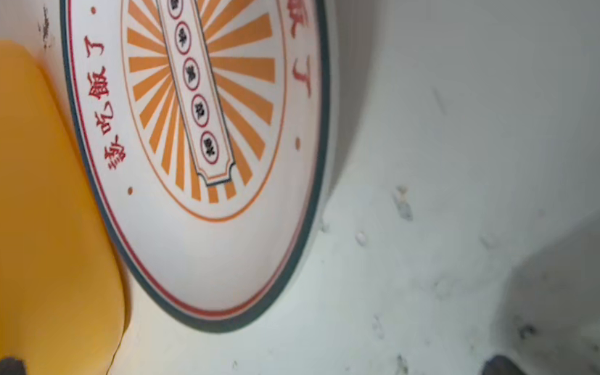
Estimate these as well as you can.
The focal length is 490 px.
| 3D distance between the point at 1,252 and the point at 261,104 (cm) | 15.9 |
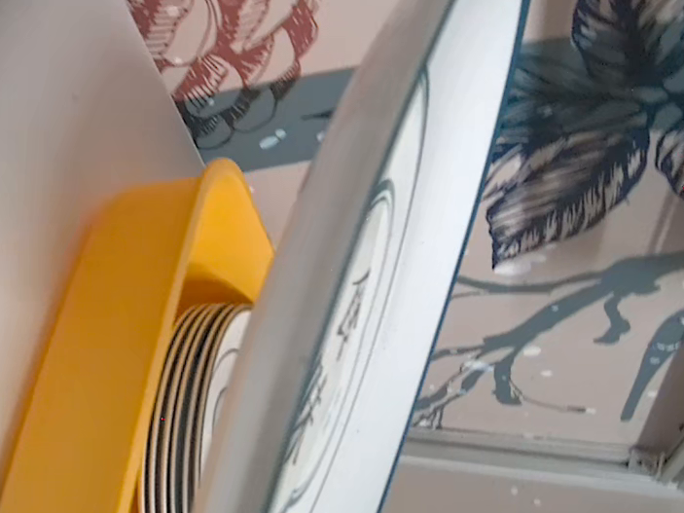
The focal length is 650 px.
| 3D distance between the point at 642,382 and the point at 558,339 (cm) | 11.9 |
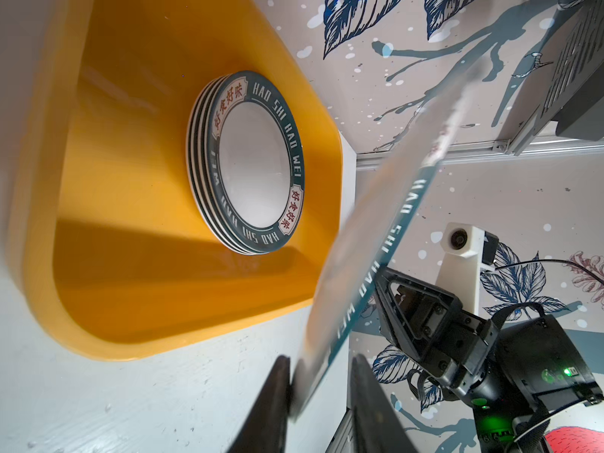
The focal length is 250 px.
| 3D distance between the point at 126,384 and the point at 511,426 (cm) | 35.2 |
